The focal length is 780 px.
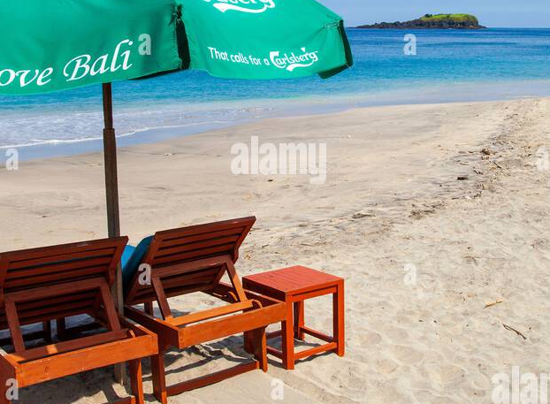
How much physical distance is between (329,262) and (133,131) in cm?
1415

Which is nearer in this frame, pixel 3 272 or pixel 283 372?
pixel 3 272

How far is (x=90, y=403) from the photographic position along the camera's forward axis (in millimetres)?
4521

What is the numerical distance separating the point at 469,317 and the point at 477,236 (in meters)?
2.26

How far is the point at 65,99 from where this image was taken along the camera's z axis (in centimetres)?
3060

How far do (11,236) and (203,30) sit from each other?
620cm

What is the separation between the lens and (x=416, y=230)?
826 centimetres

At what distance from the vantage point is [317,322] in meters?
5.82

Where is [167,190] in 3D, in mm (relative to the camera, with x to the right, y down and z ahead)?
(-1614, -173, 11703)

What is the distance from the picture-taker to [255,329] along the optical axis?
195 inches

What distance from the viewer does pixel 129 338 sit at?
427 cm

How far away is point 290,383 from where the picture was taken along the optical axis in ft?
15.8

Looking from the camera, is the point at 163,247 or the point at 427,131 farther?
the point at 427,131

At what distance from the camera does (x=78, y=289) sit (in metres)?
4.21

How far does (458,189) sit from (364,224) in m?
2.33

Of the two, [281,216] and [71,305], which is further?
[281,216]

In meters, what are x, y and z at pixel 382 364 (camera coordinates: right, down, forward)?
(0.69, 1.05, 5.01)

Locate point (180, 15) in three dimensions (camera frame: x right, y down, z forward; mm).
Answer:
(-413, -818, 3416)

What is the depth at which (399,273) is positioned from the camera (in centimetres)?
680

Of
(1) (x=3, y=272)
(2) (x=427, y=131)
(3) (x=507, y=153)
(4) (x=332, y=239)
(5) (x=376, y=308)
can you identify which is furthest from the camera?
(2) (x=427, y=131)

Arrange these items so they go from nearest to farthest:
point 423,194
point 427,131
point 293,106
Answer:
point 423,194 → point 427,131 → point 293,106

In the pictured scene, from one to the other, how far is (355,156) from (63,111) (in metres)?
14.4

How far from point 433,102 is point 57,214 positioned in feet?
65.7
